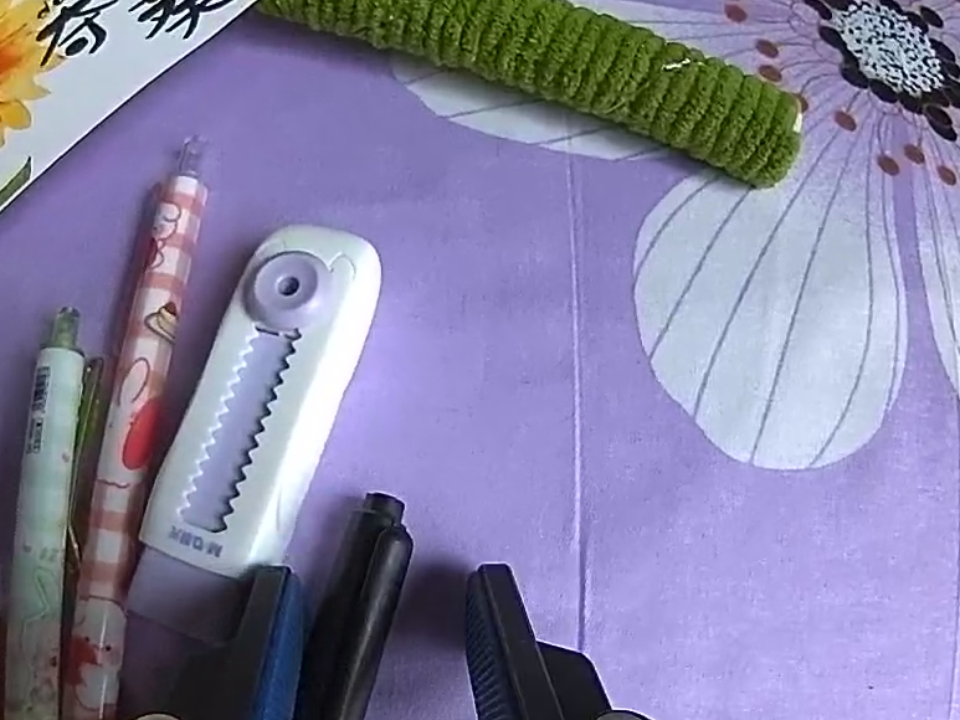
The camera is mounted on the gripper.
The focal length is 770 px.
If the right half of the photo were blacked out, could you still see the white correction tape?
yes
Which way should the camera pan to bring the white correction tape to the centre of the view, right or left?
left
